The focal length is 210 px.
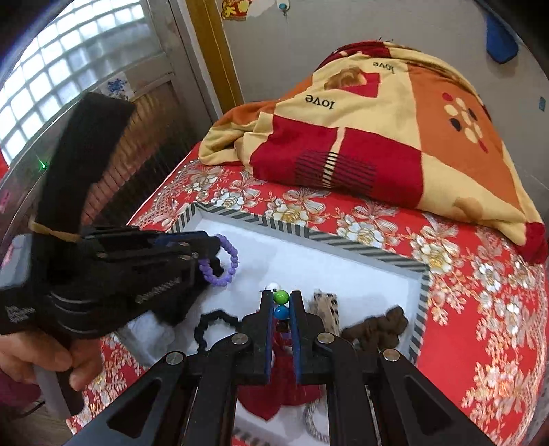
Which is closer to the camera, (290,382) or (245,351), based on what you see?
(245,351)

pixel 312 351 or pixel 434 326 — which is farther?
pixel 434 326

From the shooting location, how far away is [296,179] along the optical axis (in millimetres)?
311

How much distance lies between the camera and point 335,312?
0.191 meters

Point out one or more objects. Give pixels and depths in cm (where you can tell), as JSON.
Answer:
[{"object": "window grille", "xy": [69, 69]}, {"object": "red bow", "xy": [281, 394], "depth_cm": 15.4}, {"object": "multicolour bead bracelet", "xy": [281, 303]}]

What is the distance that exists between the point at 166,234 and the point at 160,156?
18.97 inches

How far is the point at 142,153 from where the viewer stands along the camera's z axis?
0.445 meters

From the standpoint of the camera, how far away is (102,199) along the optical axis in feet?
1.243

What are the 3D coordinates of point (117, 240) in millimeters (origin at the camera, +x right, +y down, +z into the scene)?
(-119, -3, 127)

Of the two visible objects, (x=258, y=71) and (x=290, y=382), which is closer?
(x=290, y=382)

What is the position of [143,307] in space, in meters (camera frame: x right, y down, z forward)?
(-0.058, 0.028, 0.077)

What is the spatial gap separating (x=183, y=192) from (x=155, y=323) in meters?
0.269

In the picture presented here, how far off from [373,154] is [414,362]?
0.267 metres

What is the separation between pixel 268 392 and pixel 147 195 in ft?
1.844

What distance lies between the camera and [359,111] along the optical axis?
29.0cm

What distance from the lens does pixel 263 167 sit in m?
0.329

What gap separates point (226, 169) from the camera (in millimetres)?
392

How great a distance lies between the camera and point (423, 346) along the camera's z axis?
169mm
